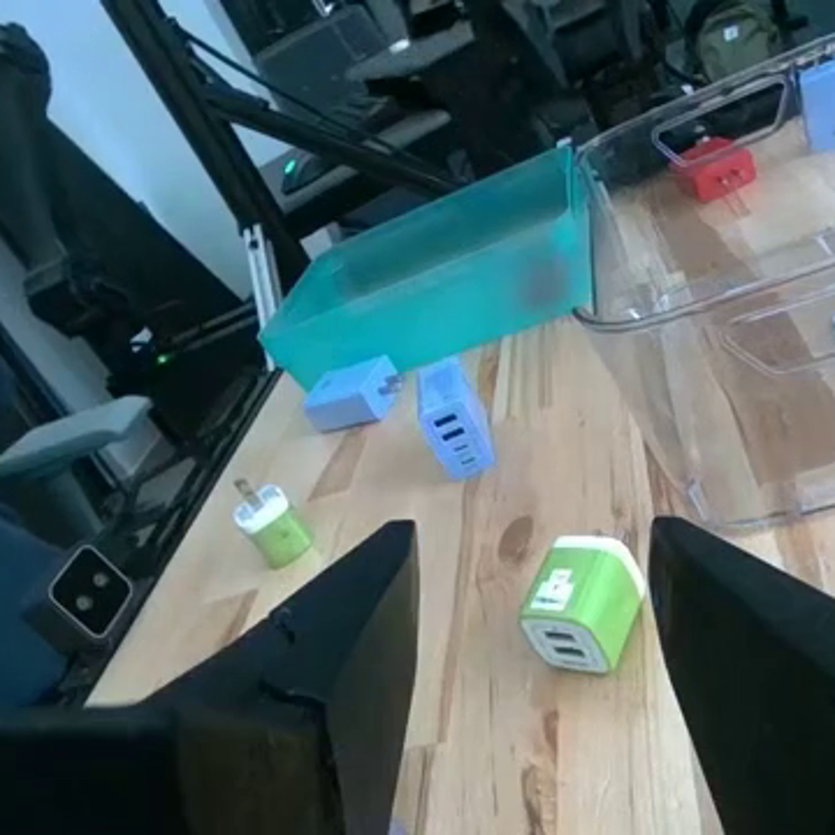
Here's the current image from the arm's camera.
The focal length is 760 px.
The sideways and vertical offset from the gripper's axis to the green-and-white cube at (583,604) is 2.6 centimetres to the right and 9.6 centimetres down.
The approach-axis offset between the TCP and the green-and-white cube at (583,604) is 12.6 centimetres.
